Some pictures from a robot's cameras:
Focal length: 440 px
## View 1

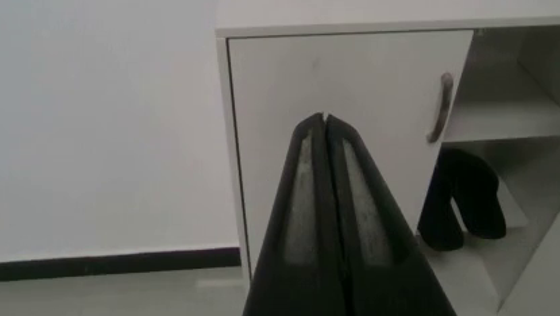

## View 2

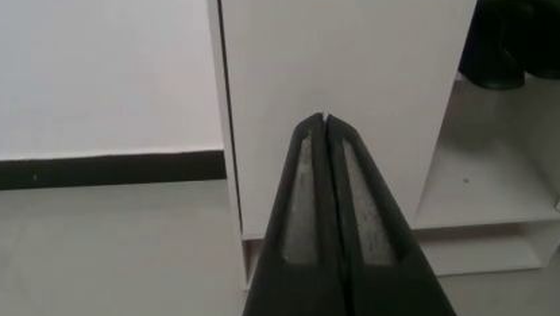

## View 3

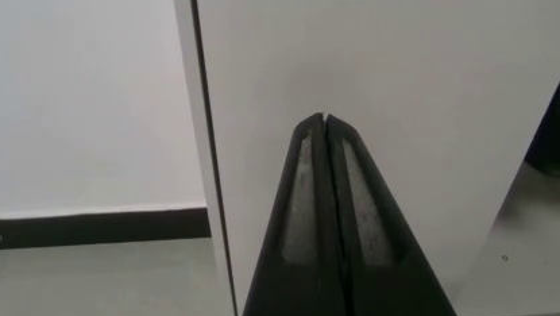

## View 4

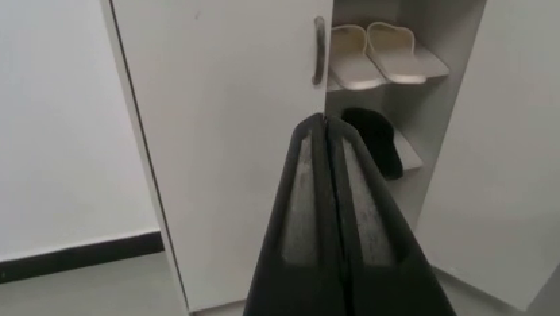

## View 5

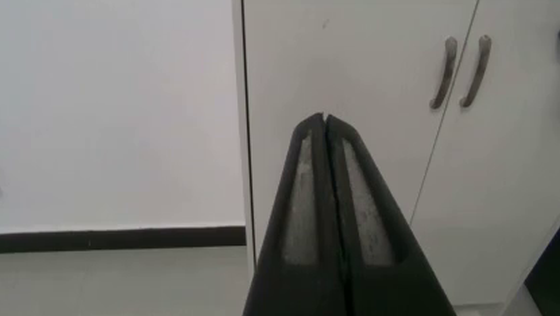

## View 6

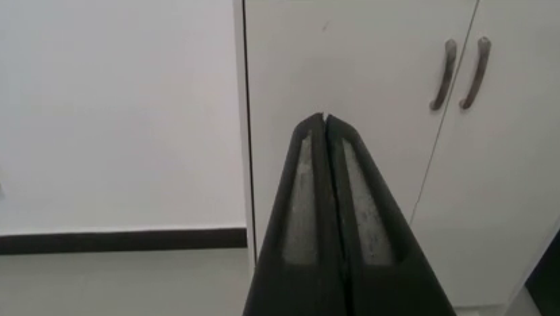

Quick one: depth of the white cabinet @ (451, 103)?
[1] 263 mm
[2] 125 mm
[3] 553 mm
[3]
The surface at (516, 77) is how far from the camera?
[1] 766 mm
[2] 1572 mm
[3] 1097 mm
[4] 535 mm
[4]
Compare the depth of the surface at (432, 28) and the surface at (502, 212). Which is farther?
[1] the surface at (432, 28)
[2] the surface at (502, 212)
[2]
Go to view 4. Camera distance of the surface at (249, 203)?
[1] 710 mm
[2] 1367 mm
[1]
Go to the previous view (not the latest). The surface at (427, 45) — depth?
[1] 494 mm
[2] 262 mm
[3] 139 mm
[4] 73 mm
[1]
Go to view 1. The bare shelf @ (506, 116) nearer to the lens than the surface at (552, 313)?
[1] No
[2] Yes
[2]
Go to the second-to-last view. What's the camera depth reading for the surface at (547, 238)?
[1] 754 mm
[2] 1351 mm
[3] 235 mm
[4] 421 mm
[1]
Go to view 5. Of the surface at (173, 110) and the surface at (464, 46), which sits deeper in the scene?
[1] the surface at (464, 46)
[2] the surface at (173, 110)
[2]
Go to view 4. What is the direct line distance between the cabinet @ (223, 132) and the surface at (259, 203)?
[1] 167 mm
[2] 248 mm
[1]
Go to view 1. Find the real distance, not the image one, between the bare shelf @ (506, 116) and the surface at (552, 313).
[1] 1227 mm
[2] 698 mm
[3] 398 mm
[3]
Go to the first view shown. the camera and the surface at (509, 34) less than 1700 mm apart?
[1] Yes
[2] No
[1]
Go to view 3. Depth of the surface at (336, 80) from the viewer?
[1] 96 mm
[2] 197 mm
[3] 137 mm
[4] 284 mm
[4]
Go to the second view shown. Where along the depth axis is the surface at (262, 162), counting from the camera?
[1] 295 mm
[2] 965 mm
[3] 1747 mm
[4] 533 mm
[4]
